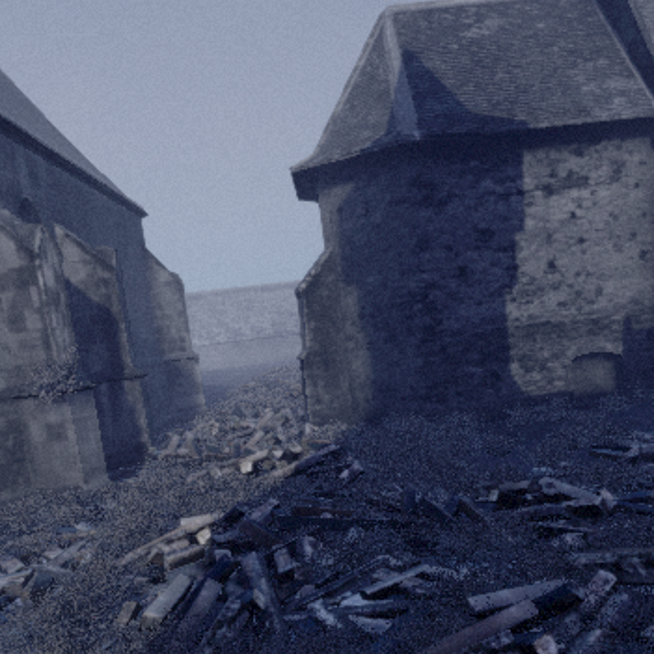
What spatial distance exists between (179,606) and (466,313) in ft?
36.2

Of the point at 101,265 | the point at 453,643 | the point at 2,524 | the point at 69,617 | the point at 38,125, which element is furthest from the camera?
the point at 38,125

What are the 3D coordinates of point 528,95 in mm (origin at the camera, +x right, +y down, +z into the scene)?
(5033, -5587, 15504)

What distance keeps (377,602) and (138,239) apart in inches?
712

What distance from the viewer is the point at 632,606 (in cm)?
438

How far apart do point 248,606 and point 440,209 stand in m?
11.9

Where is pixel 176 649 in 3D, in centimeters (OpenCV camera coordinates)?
(-126, 271, 472)

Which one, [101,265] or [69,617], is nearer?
[69,617]

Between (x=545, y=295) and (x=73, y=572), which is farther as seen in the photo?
(x=545, y=295)

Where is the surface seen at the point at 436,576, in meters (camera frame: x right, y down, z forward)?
(1.10, 2.51, 5.62)

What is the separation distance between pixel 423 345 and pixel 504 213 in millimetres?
3810

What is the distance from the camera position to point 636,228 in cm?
1524

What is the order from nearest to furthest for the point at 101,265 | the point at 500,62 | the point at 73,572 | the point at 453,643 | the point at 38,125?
the point at 453,643
the point at 73,572
the point at 101,265
the point at 500,62
the point at 38,125

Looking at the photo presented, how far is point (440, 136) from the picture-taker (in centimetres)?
1465

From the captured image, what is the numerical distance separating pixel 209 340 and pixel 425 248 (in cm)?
5417

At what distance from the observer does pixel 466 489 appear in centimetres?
863

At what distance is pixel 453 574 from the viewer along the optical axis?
5.87m

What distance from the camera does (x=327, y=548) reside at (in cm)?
695

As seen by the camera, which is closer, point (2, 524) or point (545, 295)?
point (2, 524)

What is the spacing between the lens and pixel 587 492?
739 centimetres

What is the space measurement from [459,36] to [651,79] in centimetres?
518

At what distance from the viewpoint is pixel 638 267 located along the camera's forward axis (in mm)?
15262

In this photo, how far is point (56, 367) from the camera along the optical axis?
11.3 meters
